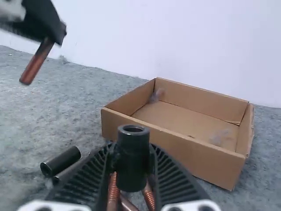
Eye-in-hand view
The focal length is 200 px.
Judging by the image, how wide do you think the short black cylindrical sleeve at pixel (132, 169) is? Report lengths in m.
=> 0.019 metres
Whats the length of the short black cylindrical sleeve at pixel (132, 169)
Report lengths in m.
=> 0.038 metres
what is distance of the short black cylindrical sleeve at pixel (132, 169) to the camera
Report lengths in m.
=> 0.111 metres
